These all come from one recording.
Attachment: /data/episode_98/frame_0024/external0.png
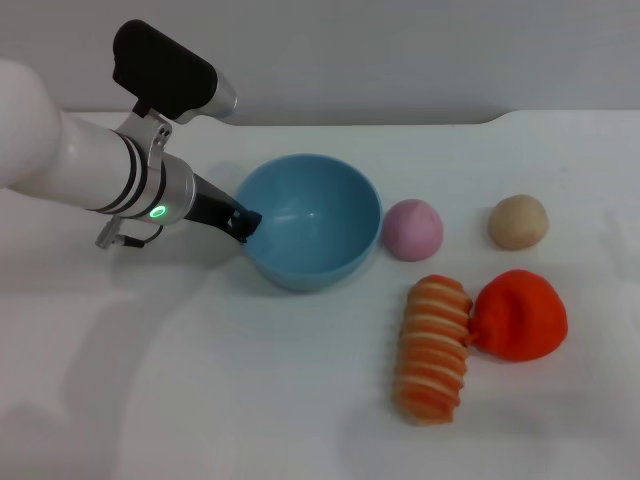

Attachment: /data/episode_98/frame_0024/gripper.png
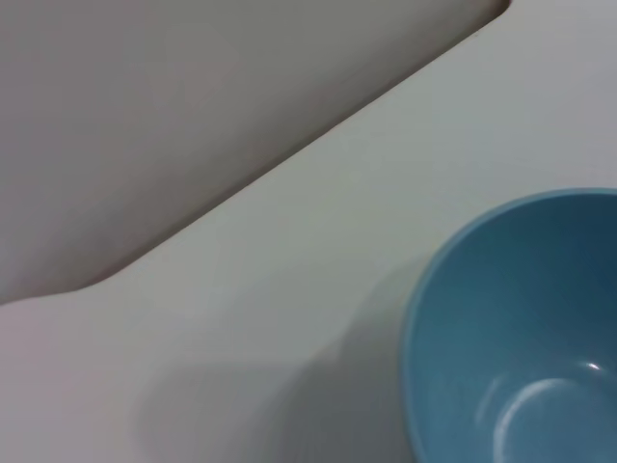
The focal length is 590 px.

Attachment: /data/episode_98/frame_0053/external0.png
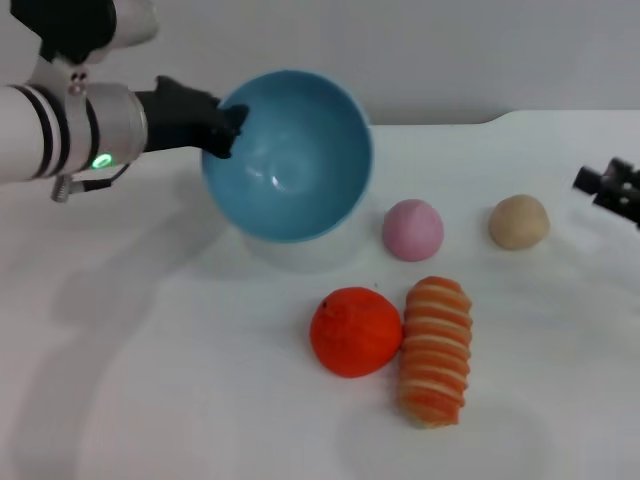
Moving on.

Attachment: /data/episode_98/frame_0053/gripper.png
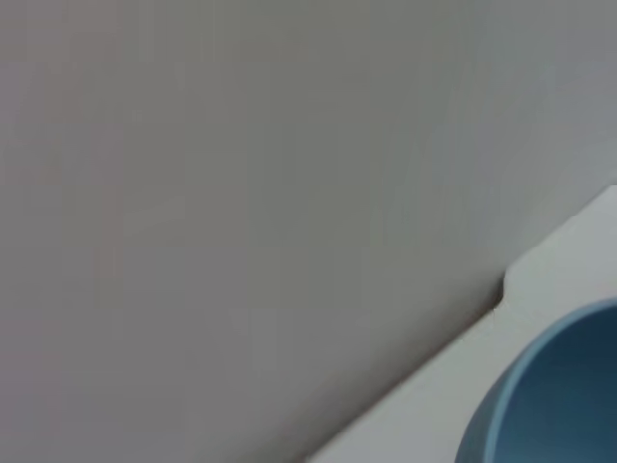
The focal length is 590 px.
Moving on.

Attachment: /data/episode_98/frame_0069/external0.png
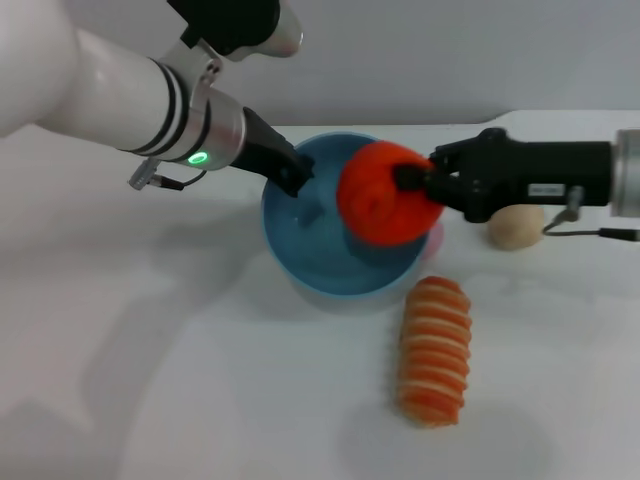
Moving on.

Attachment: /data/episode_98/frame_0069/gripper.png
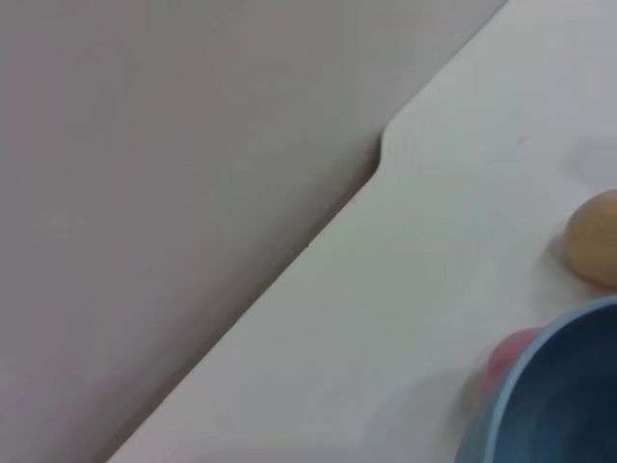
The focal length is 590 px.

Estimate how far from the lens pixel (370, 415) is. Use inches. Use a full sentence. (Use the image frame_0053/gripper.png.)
The camera is separated from pixel (370, 415) by 16.2 in.
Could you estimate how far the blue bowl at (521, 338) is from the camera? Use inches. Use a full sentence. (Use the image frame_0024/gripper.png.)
The blue bowl at (521, 338) has a depth from the camera of 9.2 in.
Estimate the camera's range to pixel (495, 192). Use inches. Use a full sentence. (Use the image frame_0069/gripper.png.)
Pixel (495, 192) is at a depth of 16.5 in.
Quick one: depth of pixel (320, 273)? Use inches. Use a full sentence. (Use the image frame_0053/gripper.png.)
Pixel (320, 273) has a depth from the camera of 14.7 in.
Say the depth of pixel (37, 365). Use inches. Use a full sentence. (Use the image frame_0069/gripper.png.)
Along the camera's viewing axis, pixel (37, 365) is 11.8 in out.
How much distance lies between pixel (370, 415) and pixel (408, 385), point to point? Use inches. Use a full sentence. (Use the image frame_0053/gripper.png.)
Taking depth into account, pixel (370, 415) and pixel (408, 385) are 1.5 in apart.
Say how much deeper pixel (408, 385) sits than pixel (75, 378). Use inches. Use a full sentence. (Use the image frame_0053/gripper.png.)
Behind pixel (75, 378), at a greater camera distance, sits pixel (408, 385), by 5.7 in.
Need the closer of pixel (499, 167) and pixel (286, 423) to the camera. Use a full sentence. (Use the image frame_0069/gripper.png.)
Of pixel (499, 167) and pixel (286, 423), the lower depth value goes to pixel (286, 423).
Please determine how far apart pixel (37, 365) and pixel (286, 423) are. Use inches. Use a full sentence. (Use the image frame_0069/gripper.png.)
The direct distance between pixel (37, 365) and pixel (286, 423) works out to 5.3 in.
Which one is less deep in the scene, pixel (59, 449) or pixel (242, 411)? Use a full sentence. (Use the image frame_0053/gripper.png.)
Of pixel (59, 449) and pixel (242, 411), the camera is closer to pixel (59, 449).
